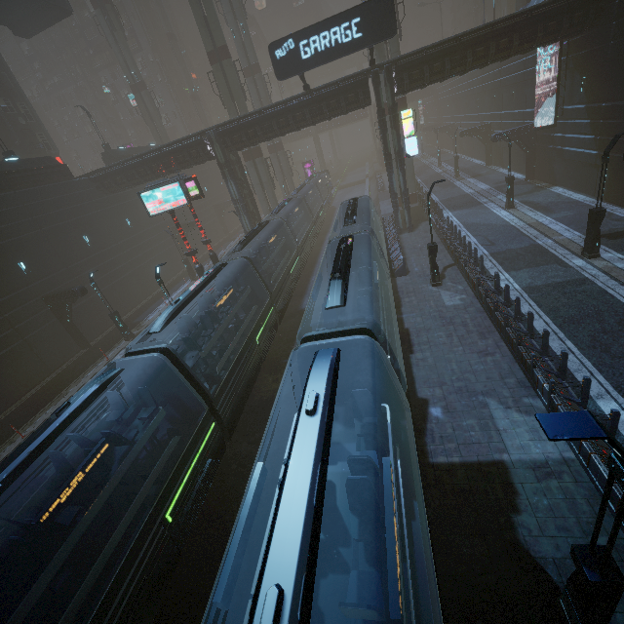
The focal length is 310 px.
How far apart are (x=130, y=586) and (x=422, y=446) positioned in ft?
27.7

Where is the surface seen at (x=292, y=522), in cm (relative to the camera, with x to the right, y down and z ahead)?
(-23, 255, 379)

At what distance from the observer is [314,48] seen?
19406mm

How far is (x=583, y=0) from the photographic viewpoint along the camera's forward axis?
1816 centimetres

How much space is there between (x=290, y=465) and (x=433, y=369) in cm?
960

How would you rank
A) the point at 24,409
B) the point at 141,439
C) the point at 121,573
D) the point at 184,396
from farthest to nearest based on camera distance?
the point at 24,409, the point at 184,396, the point at 141,439, the point at 121,573

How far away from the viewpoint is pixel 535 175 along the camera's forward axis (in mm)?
30172

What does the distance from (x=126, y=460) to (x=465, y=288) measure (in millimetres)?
16704

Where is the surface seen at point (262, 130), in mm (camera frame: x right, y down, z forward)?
(-3834, -14161, 24297)

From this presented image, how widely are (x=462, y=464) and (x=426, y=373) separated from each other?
12.9 ft

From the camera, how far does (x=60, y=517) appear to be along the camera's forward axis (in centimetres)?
696

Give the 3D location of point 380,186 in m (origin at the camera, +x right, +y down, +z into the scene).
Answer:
(10.21, -18.61, 46.34)

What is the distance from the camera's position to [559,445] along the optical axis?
343 inches

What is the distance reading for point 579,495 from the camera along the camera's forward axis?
759 centimetres

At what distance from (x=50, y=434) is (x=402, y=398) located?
8.54 m

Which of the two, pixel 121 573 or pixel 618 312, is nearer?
pixel 121 573

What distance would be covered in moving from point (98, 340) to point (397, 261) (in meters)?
24.6

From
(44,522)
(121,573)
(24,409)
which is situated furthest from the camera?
(24,409)

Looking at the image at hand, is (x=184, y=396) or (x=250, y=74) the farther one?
(x=250, y=74)

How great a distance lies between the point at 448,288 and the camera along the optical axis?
1747cm

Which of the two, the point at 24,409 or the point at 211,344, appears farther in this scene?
the point at 24,409

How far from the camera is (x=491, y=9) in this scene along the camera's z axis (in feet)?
209

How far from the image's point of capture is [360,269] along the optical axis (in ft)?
40.8
